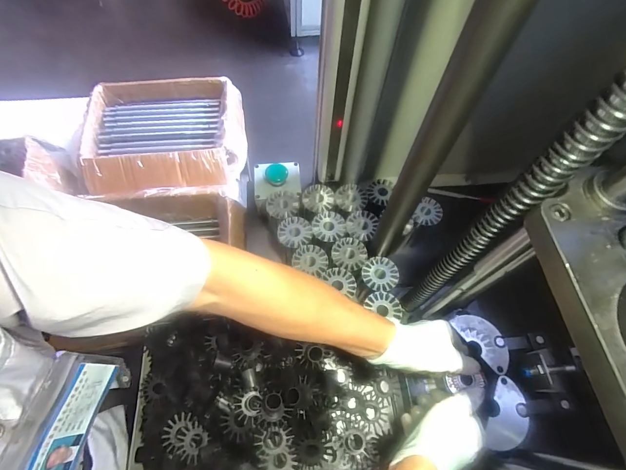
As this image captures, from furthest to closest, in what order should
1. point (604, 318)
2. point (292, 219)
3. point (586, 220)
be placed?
point (292, 219) → point (586, 220) → point (604, 318)

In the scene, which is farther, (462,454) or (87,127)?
(87,127)

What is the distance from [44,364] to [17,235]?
12.0 cm

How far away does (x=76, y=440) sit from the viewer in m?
0.269

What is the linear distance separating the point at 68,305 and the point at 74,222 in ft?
0.182

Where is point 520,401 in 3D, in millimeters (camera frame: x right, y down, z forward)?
(249, 199, 400)

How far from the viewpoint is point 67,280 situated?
21.9 cm

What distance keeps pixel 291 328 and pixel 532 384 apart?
0.337m

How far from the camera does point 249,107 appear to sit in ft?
5.333

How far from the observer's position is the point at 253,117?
160.5cm

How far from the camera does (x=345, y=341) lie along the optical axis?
359mm

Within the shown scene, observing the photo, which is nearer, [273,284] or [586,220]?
[586,220]

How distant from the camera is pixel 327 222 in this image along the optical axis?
51.9 centimetres

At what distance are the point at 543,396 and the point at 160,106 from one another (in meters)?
0.880

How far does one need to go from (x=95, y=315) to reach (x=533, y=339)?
20.44 inches

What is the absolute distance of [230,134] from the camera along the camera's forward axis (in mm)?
702

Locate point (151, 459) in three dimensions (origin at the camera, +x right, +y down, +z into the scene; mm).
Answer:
(-221, 308, 457)

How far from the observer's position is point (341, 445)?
42.9 cm

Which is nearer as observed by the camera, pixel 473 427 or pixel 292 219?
pixel 473 427

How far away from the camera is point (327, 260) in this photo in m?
0.491

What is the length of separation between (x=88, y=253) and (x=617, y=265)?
0.340 m

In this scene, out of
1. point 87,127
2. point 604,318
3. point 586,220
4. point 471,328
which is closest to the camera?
point 604,318

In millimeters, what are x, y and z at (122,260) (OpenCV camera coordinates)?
(-141, 19, 246)
